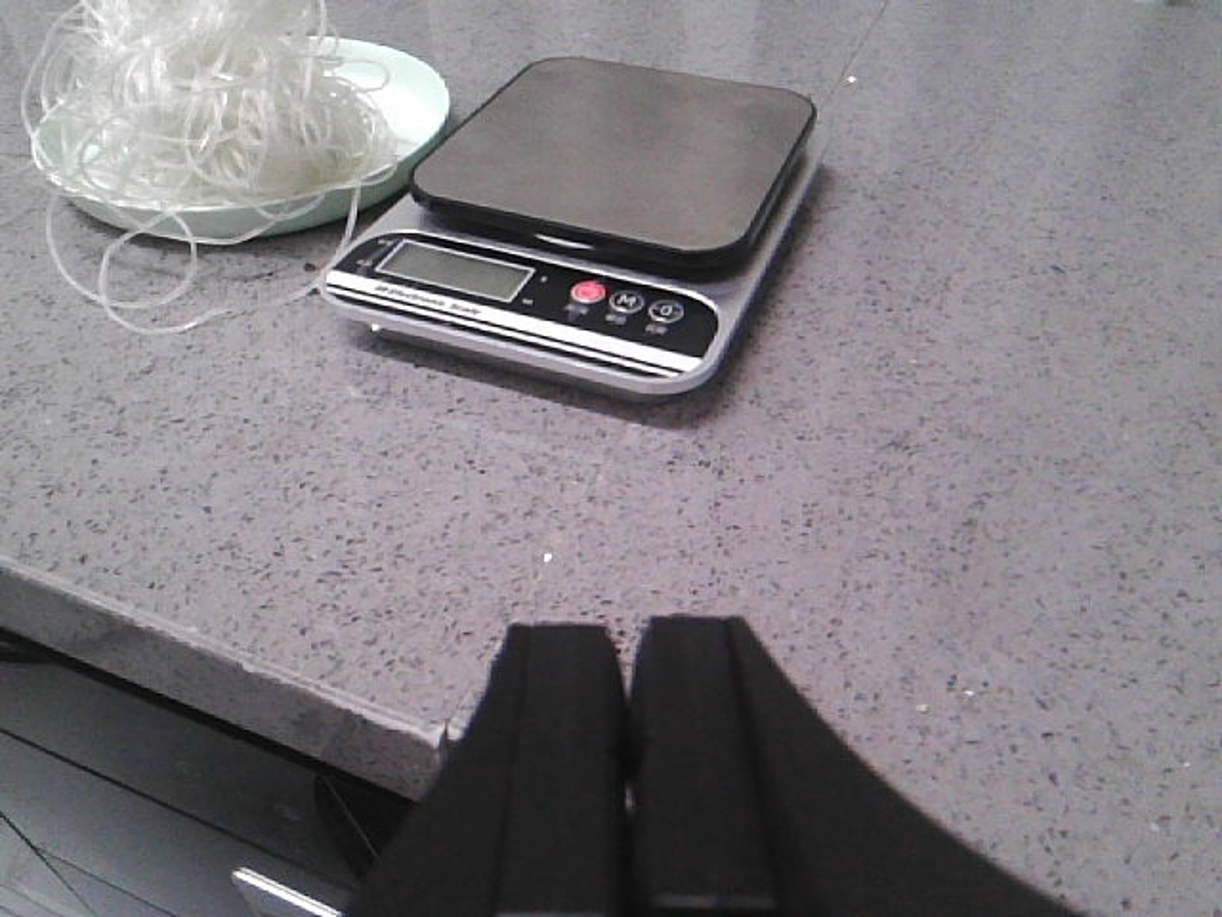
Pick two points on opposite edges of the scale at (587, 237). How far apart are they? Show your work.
Physical size ≈ 14.4 cm
Opposite edges: (416, 170), (773, 261)
Size in pixels = √((773 - 416)² + (261 - 170)²) = 368 px
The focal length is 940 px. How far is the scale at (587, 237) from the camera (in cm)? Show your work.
Depth = focal length × physical size / size in pixels = 940 × 14.4 / 368 = 36.8 cm
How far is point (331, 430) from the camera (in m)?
0.313
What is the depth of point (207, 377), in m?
0.332
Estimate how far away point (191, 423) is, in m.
0.315
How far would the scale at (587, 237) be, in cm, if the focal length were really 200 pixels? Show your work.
Depth = focal length × physical size / size in pixels = 200 × 14.4 / 368 = 7.8 cm
